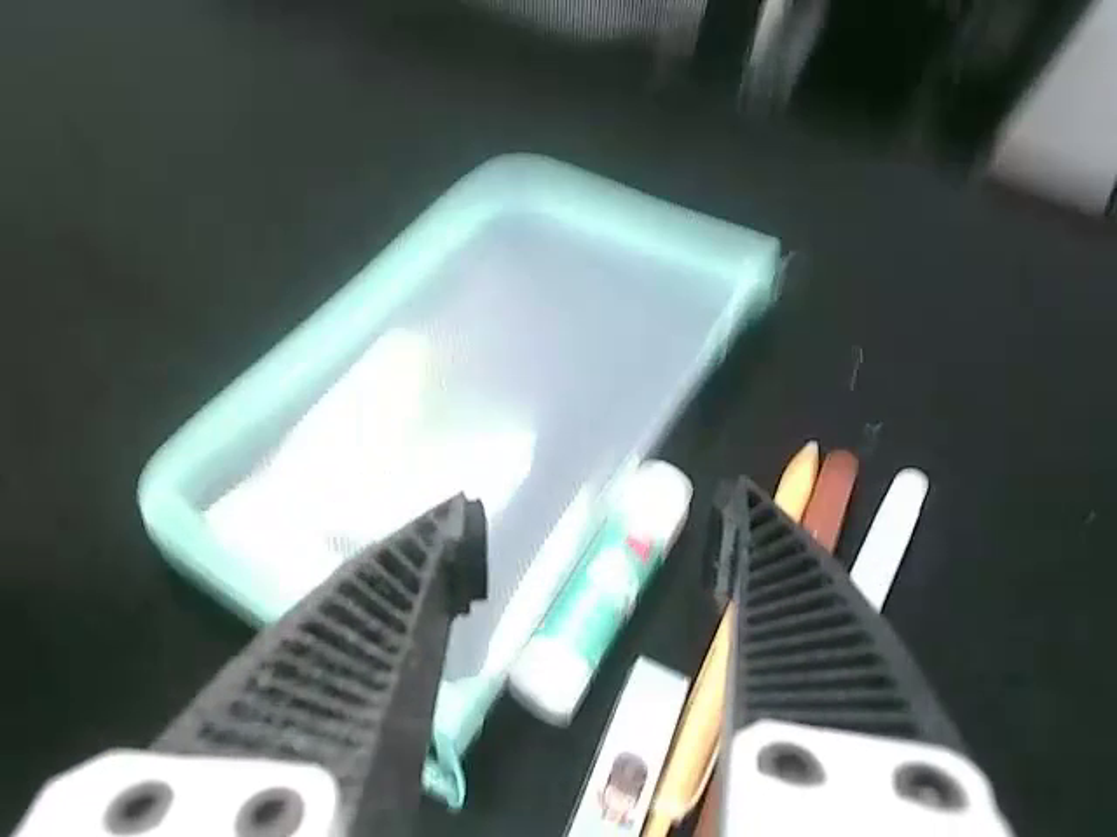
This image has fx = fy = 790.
the glue stick at [596, 592] maximum length ... 3.7 inches
the glue stick at [596, 592] breadth ... 0.8 inches
nearest to cam (the pens at [838, 485]|the eraser at [622, 771]) ... the eraser
sensor-to-glue stick at [596, 592] distance ... 9.8 inches
